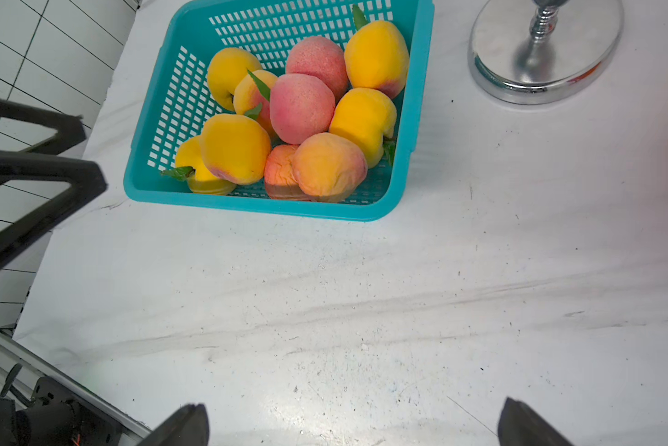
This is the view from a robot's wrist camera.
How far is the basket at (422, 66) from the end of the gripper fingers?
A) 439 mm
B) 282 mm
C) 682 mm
B
